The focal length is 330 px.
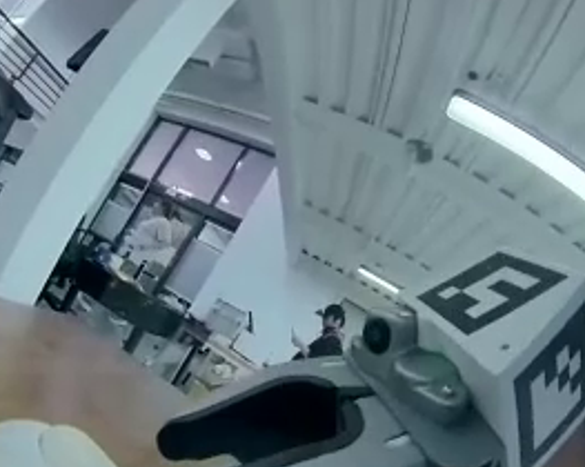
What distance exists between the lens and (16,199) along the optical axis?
89.1cm

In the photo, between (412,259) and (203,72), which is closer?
(412,259)

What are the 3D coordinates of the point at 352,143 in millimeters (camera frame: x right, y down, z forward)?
(490, -724, 2909)

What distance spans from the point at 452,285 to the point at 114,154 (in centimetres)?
122.5

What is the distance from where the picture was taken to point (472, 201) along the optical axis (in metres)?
2.713

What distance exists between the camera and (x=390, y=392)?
0.475ft

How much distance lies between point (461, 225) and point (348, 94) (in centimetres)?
156.9

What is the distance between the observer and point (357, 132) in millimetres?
2900

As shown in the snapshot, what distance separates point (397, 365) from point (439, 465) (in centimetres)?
5.1

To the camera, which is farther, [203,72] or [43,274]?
[203,72]

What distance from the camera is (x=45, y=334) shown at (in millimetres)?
440

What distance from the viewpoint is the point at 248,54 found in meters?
5.804

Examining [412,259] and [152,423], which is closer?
[152,423]

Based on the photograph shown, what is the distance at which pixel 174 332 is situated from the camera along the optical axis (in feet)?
5.370

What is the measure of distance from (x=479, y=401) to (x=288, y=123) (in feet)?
9.888

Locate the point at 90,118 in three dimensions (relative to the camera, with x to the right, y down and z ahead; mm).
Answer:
(-619, -414, 989)

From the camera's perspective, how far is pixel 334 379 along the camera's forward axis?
0.564ft

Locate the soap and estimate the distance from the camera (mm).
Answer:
(30, 465), 88 mm
